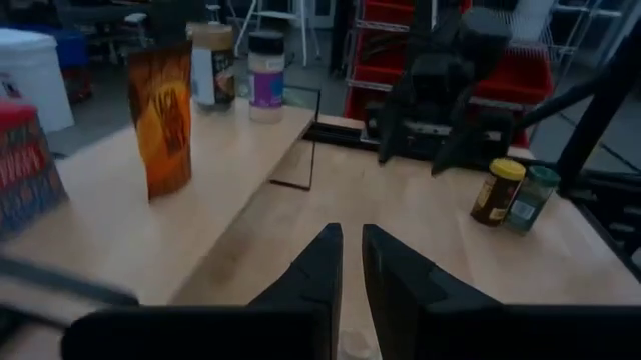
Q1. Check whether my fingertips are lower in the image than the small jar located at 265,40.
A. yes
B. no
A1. A.

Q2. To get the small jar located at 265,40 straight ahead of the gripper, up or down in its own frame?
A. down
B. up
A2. B.

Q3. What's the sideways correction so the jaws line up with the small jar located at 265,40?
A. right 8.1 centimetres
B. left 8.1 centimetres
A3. B.

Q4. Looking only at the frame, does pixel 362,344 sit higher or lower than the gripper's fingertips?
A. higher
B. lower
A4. B.

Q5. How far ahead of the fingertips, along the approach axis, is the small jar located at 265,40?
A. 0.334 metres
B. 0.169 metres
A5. A.

